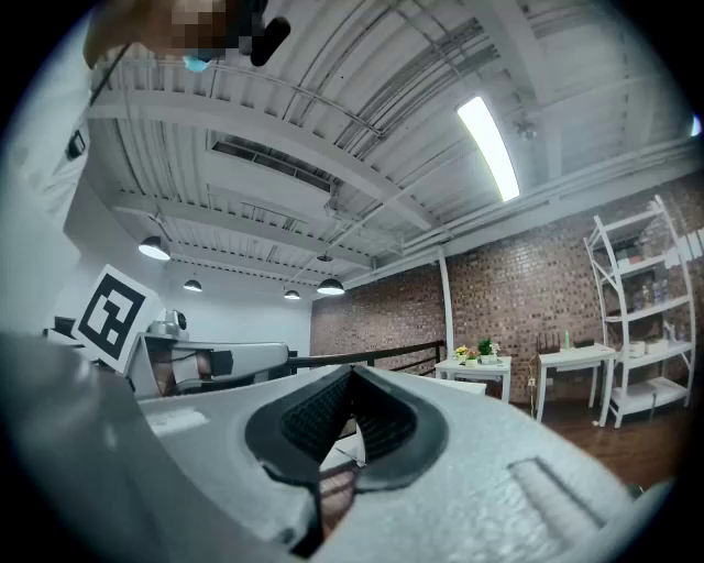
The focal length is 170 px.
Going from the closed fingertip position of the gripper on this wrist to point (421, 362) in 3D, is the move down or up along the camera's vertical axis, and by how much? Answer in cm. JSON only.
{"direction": "down", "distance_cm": 101.1}

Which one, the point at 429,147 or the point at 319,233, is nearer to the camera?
the point at 429,147

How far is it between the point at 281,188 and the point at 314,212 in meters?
0.527

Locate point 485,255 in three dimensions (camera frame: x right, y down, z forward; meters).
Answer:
(1.984, -0.405, 2.094)

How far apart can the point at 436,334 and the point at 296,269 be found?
399.5 centimetres

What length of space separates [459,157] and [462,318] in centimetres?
218.6

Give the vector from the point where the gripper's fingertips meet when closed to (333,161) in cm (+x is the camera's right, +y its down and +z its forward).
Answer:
(-17.8, -120.6, 125.9)

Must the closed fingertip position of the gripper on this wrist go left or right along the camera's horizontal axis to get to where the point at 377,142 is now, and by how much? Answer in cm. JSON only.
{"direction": "right", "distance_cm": 25.8}

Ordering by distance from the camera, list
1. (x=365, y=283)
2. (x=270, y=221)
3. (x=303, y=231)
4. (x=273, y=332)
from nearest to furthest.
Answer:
(x=270, y=221)
(x=303, y=231)
(x=365, y=283)
(x=273, y=332)

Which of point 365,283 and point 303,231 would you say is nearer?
point 303,231

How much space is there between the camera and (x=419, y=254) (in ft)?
9.569

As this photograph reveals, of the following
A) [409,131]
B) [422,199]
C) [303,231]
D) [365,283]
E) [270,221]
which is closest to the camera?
[409,131]

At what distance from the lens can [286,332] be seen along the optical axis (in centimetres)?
565.3

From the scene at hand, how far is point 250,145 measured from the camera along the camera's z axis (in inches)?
51.07

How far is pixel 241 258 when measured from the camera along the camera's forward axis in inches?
151.95

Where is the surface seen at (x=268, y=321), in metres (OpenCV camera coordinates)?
(-2.945, 1.365, 5.359)

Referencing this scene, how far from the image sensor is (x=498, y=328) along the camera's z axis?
5.886ft

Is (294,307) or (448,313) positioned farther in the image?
(294,307)

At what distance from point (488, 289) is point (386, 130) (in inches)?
93.86

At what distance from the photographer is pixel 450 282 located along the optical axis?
251.9 cm

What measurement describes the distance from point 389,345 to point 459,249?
2.285m

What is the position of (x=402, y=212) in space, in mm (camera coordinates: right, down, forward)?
(651, -936, 2082)

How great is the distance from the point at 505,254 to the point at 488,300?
2.308 ft

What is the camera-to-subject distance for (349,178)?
1.570 metres

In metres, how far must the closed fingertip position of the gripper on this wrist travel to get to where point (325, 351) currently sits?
5.834

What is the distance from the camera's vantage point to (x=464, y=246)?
93.53 inches

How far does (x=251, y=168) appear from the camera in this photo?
1.289 metres
